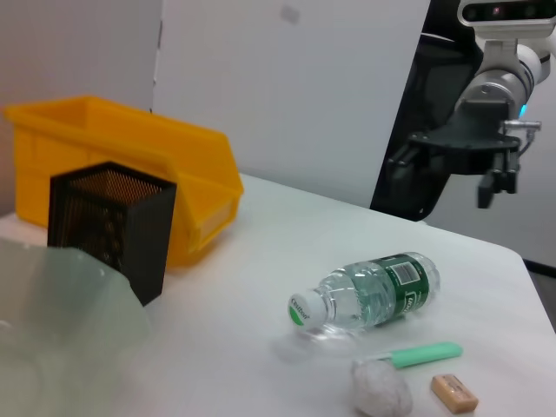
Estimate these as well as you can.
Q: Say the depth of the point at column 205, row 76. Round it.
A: About 0.87 meters from the camera.
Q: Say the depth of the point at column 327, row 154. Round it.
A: About 0.89 meters from the camera.
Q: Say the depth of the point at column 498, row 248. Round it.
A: About 0.79 meters from the camera.
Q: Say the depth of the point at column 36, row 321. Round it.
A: About 0.41 meters from the camera.
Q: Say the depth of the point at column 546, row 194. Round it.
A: About 2.48 meters from the camera.
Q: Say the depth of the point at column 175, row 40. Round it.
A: About 0.86 meters from the camera.
